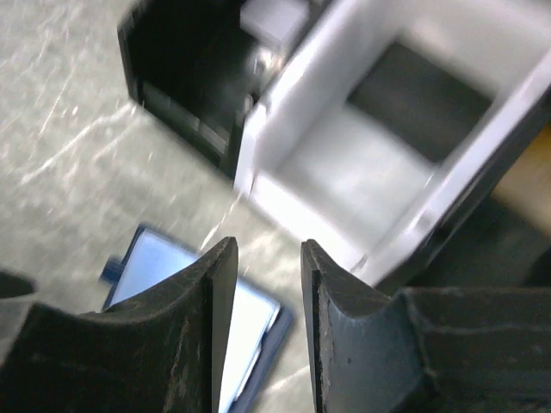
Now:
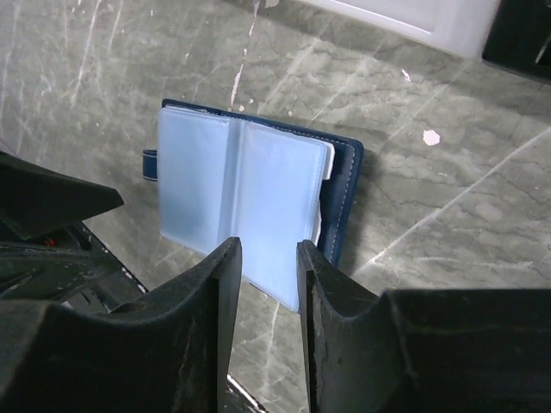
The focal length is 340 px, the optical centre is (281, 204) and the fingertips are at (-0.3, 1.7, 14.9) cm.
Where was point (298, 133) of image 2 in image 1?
[255, 288]
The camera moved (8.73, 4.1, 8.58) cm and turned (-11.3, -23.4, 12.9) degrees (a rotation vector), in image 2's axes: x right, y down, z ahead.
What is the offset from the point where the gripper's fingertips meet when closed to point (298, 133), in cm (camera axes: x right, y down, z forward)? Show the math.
In image 1: (255, 288)
Lens distortion: small
Corrected for the turn = (255, 288) rotated by (11.3, 23.4, -12.9) degrees = (409, 210)
Disparity in x = 409 − 298 = 111 px
Pixels from centre = 409 − 281 = 128 px
Depth = (focal length × move right − pixels from centre × move ahead) / disparity = (340 × 8.73 − 128 × 8.58) / 111 = (2968.2 − 1098.24) / 111 = 1869.96 / 111 = 16.8 cm
Right of the camera = (x − centre x) × depth / focal length = (298 − 281) × 16.8 / 340 = 0.8 cm
Down from the camera = (y − centre y) × depth / focal length = (133 − 204) × 16.8 / 340 = -3.5 cm
From the fingertips = (right, down, depth) − fingertips = (0.8, -3.5, 16.8) − (-0.3, 1.7, 14.9) = (1.1, -5.2, 1.9) cm
Between the fingers? no
